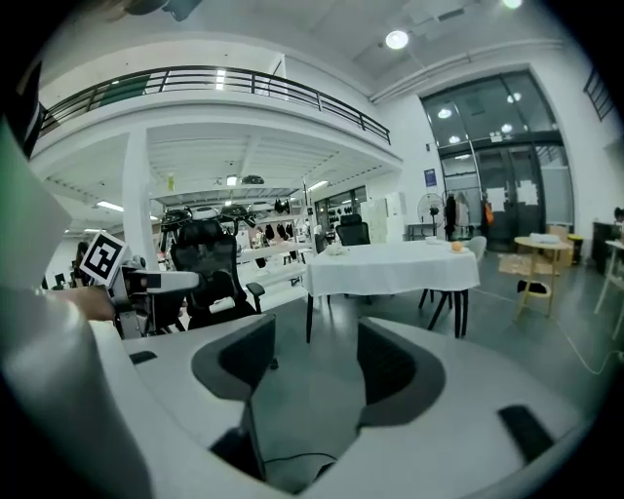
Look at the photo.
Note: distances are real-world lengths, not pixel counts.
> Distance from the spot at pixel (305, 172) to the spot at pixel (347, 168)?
1264 mm.
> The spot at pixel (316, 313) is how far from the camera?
1618 mm.
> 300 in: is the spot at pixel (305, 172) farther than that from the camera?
No.
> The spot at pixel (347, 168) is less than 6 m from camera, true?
Yes.
